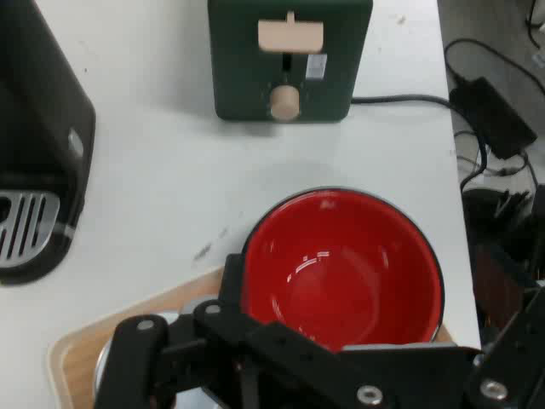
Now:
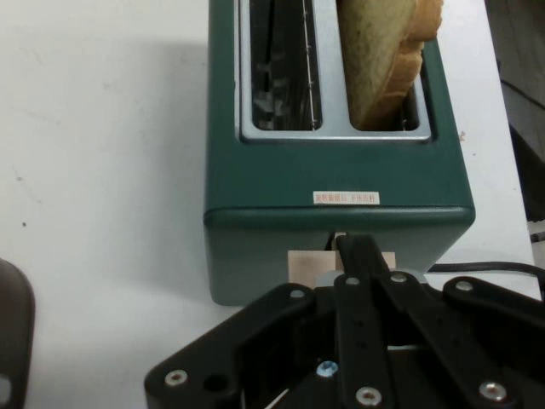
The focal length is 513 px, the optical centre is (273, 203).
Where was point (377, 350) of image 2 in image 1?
on the gripper
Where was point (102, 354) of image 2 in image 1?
[142, 146]
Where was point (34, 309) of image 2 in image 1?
[95, 120]
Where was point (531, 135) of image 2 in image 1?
[504, 84]
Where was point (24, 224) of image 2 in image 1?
[85, 70]
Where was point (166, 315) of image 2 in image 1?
[184, 126]
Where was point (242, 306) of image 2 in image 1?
[236, 120]
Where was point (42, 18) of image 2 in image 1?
out of view
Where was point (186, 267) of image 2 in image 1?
[197, 98]
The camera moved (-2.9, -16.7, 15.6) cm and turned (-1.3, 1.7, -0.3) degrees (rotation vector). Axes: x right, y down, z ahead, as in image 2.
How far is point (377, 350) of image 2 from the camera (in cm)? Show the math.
Same point in image 1: it moves with the camera, so can't triangulate
Depth ≈ 10.8 cm
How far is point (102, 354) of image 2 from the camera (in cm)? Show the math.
Same point in image 1: (142, 146)
Lens distortion: small
Corrected for the turn = (142, 146) rotated by (1.3, -1.7, 0.3) degrees = (126, 133)
Parallax in y = 133 - 354 = -221 px
Pixels from centre = 133 - 203 = -70 px
Depth = (focal length * move down - pixels from centre * move ahead) / parallax = (513 * (-16.7) - (-70) * 15.6) / (-221) = (-8567.1 - (-1092)) / (-221) = -7475.1 / (-221) = 33.8 cm
